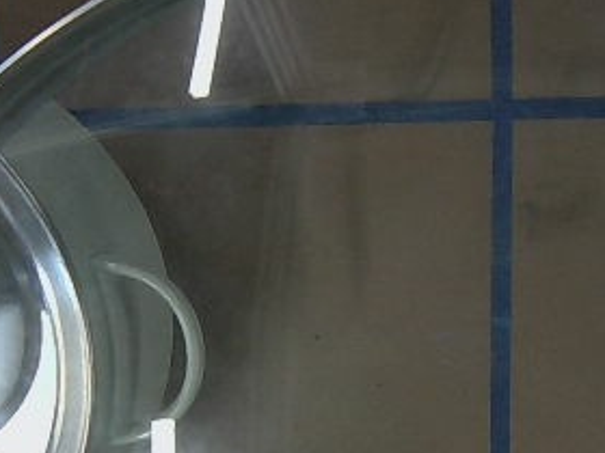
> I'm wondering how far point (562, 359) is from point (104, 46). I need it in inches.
about 14.3 in
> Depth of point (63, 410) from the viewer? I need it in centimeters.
about 39.8 cm
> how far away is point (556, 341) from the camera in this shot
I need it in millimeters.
about 484 mm
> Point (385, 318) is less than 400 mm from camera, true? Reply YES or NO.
NO
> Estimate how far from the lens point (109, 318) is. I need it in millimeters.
about 395 mm
